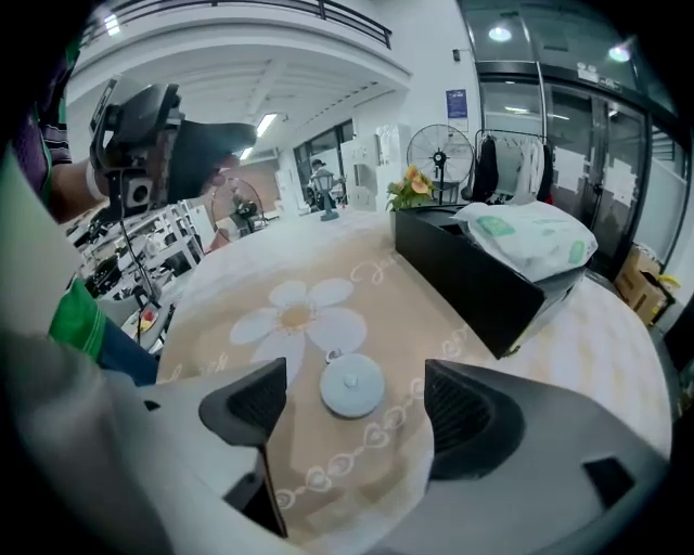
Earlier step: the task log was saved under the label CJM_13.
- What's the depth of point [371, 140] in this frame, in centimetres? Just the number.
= 233.7
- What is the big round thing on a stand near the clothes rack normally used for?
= It's a fan, normally used to blow air and keep people cool.
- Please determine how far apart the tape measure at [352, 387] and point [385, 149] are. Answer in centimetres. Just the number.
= 327.6
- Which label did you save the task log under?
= The task log was saved under the label CJM_13.
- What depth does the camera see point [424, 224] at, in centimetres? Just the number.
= 20.2
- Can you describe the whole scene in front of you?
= I'm looking across a table with a flower-patterned cloth, where a small round pale object sits between my gripper's jaws and a black box holding a white and green plastic package stands to the right. Behind it are some flowers, a large fan, clothes on a rack and glass doors. On the left, someone's arm is next to another dark device, and there is a cluttered work area beyond.
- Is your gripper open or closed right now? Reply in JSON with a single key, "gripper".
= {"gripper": "open"}
